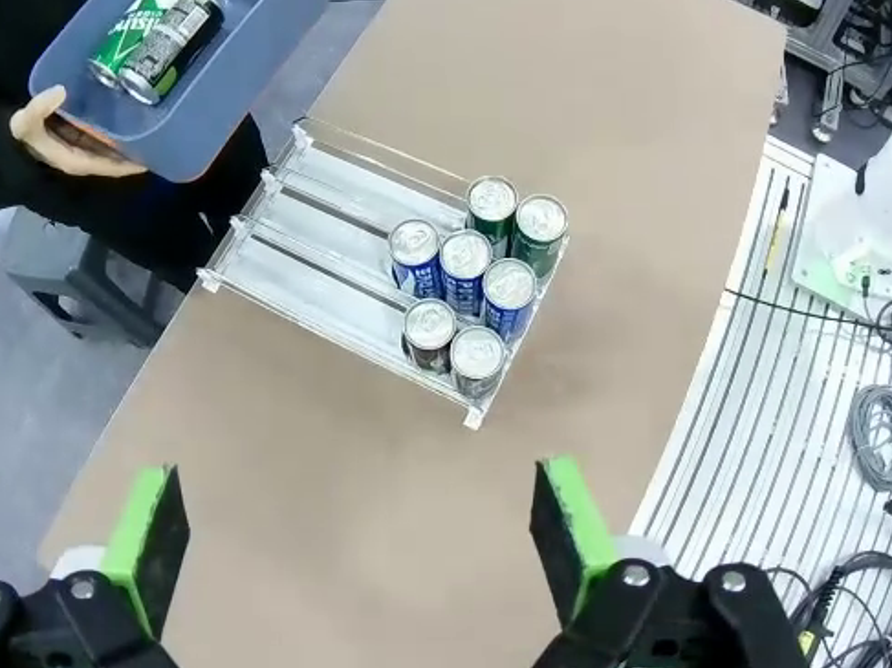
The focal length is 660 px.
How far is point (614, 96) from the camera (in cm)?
83.3
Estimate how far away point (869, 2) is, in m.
1.519
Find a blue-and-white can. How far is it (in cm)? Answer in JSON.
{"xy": [510, 280], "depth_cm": 61.4}
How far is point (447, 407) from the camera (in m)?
0.720
